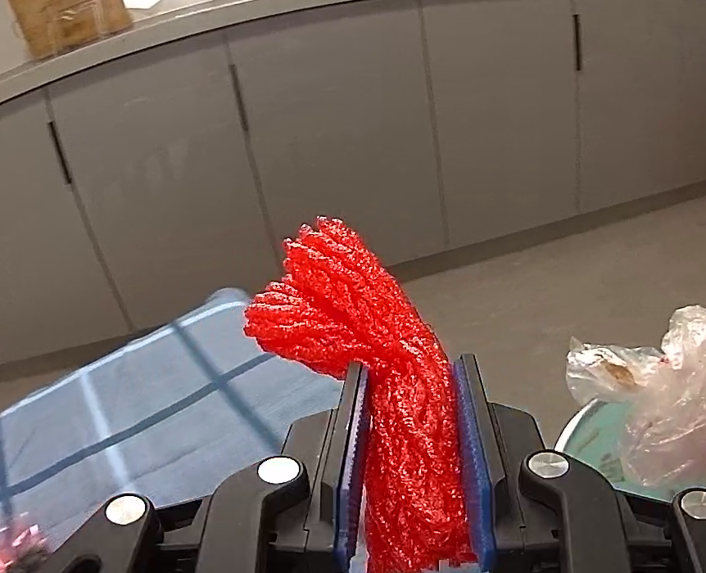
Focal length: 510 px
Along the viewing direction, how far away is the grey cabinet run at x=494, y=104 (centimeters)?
110.9cm
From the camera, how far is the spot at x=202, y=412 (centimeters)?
36.0cm
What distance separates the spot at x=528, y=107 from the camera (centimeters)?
112.9cm
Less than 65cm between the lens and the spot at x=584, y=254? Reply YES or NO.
NO
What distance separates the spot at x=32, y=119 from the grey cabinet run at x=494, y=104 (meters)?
1.070m
